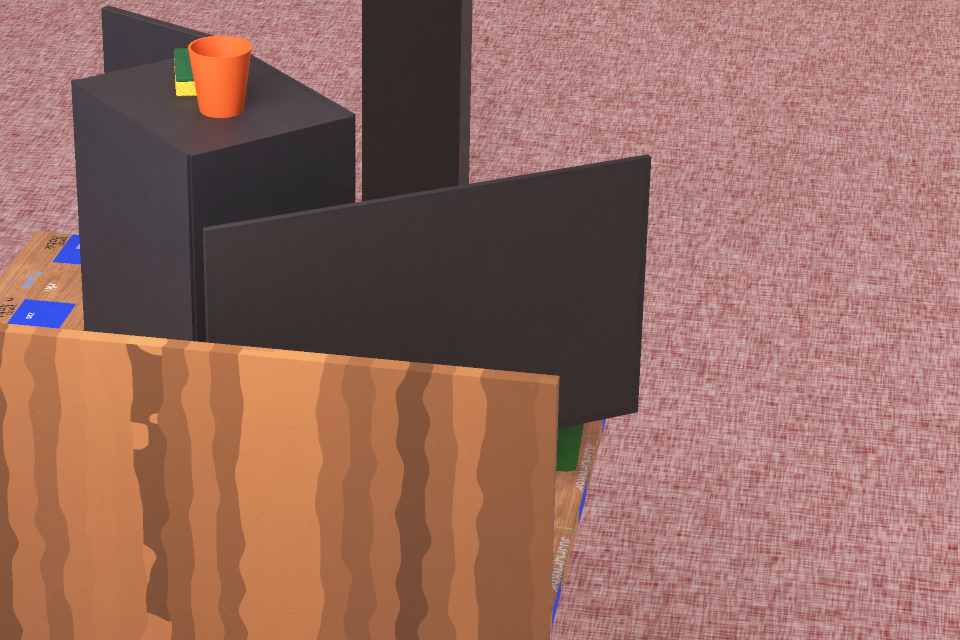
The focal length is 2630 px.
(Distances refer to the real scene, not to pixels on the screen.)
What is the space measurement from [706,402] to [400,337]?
1.957 m

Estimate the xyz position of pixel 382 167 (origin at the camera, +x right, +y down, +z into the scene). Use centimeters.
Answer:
(-20.3, -31.7, 547.2)

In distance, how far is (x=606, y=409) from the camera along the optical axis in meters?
3.232

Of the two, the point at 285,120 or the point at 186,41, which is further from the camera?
the point at 186,41

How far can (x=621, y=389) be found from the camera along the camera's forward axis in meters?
3.229

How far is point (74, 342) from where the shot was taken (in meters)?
2.841

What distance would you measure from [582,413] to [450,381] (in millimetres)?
464

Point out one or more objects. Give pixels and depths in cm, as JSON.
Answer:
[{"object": "cup", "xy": [220, 74], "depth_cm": 308.4}]

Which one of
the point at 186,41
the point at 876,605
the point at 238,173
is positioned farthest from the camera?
the point at 876,605

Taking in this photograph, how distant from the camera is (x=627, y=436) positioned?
481.7cm

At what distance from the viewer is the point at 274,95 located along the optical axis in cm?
318.4

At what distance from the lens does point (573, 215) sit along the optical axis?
3090mm

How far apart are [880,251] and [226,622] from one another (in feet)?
9.418

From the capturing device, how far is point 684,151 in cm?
602.9

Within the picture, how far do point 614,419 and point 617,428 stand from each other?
0.114 feet

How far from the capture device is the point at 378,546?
9.485 ft

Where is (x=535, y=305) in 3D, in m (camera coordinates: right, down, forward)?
(0.066, -0.017, 3.121)

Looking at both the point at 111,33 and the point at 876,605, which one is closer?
the point at 111,33
